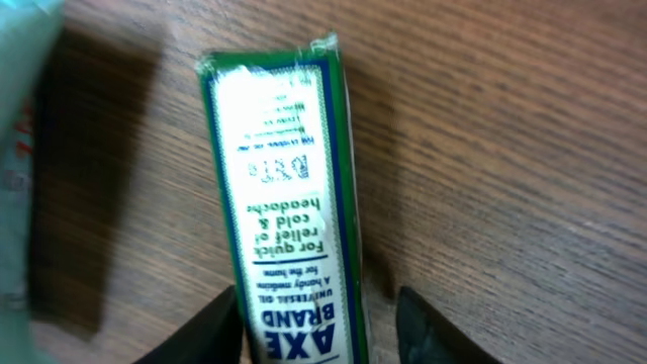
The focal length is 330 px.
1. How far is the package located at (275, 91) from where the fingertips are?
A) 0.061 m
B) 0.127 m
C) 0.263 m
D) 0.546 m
A) 0.061 m
